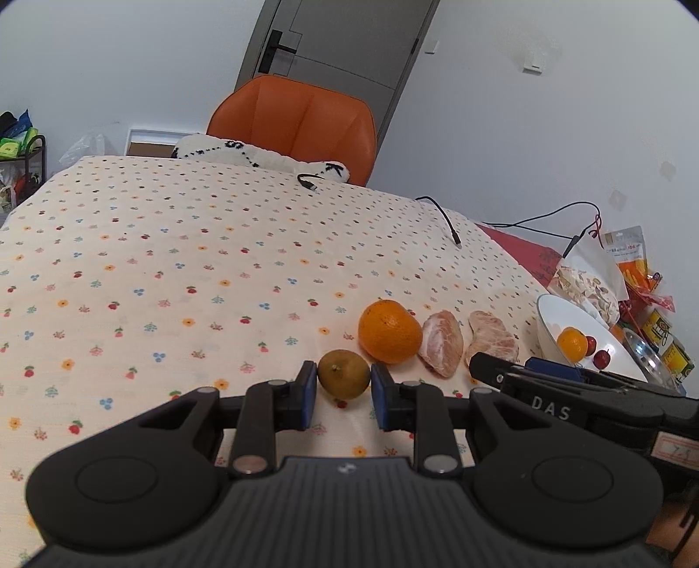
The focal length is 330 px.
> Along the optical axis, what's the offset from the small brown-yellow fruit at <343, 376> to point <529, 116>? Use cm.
Close to 77.7 centimetres.
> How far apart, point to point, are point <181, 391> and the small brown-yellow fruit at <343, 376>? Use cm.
Around 8.2 centimetres.
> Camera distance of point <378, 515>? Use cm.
It's roughly 4.6 centimetres from the lens.
